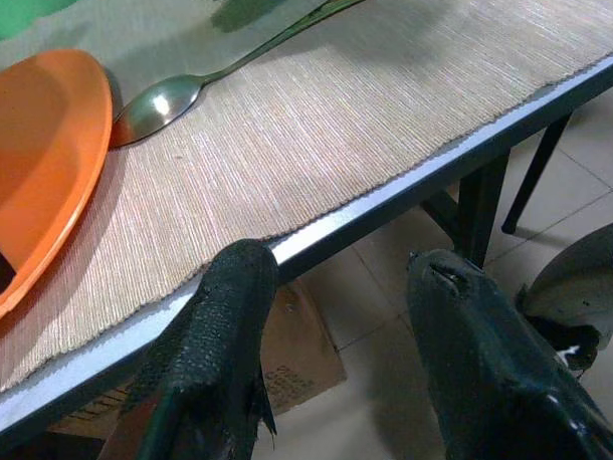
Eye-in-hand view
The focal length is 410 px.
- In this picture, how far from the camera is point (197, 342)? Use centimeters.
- About 6.2 cm from the camera.
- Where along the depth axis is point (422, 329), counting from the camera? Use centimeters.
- Estimated at 9.3 cm.
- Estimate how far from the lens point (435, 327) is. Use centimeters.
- Maybe 8.4 cm.
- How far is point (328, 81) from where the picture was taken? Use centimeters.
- Point (328, 81) sits about 21.2 cm away.
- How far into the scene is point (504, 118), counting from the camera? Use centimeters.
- Approximately 17.4 cm.
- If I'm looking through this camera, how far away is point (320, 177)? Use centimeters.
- Roughly 18.2 cm from the viewpoint.
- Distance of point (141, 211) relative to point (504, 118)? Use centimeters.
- Approximately 17.4 cm.
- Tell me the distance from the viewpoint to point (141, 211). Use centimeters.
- Somewhere near 19.9 cm.
